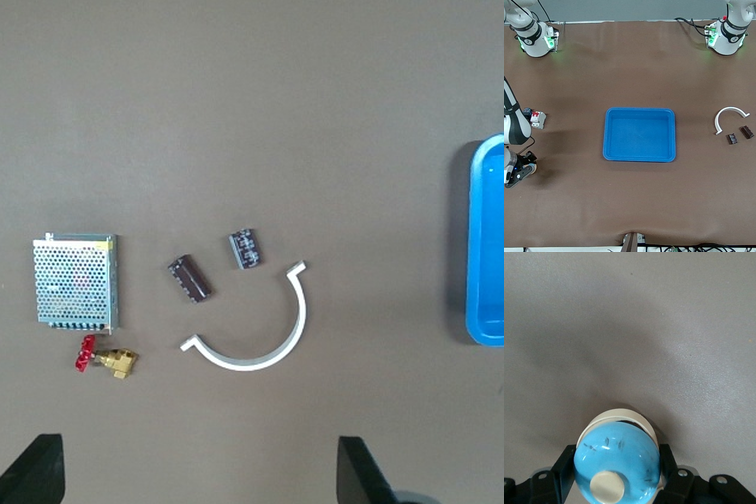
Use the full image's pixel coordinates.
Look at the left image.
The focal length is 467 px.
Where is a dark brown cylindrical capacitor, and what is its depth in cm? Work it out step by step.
Location: (191, 280)
Opposite edges: (176, 259), (206, 299)
Apparent size = sqrt((206 - 176)^2 + (299 - 259)^2) = 50 px
Physical size ≈ 6.6 cm
Depth = focal length * physical size / apparent size = 467 * 6.6 / 50 = 61.6 cm
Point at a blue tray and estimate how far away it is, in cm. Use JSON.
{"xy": [474, 245], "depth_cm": 57.1}
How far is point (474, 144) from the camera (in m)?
0.581
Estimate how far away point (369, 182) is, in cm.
59.6
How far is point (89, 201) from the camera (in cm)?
61.9
